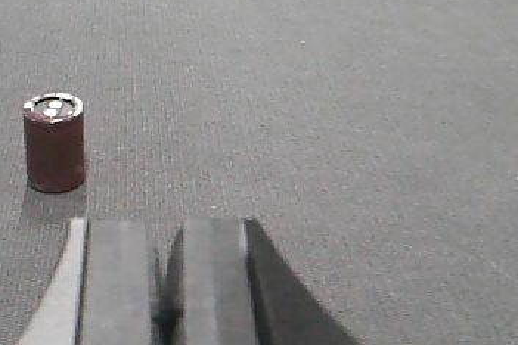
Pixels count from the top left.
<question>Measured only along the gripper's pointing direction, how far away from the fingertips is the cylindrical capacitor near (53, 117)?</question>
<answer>roughly 22.9 cm</answer>
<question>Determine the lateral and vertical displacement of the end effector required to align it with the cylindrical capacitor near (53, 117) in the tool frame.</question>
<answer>left 5.1 cm / down 7.9 cm</answer>
